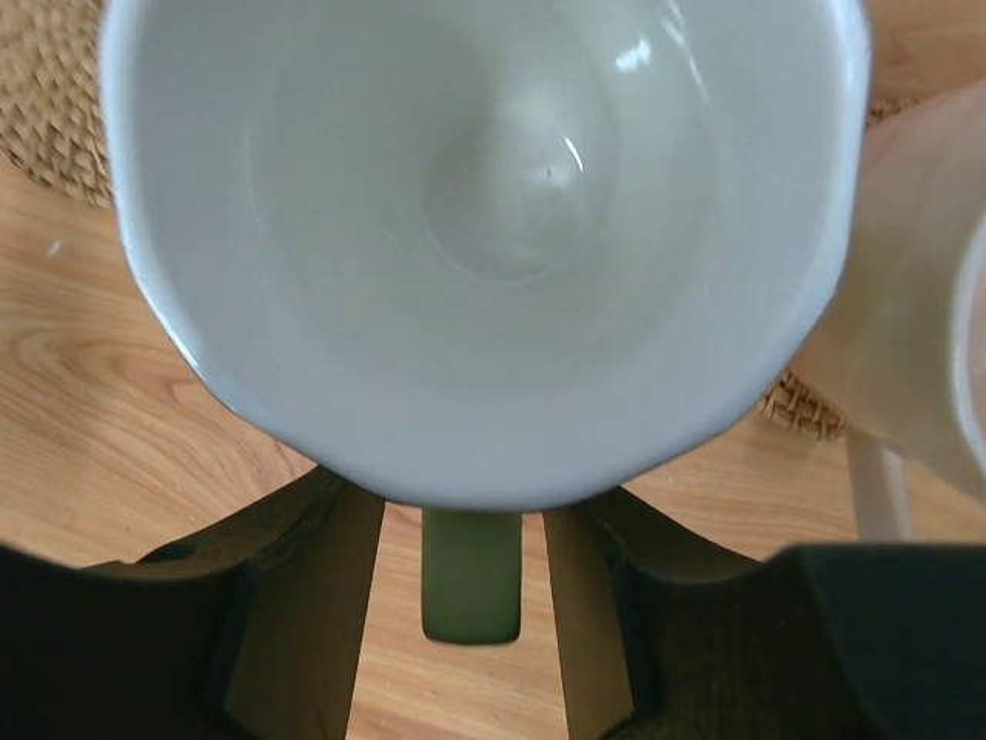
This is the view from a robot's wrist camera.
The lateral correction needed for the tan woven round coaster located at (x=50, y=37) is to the left.
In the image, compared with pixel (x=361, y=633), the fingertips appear higher.
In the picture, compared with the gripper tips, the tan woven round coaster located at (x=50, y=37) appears higher.
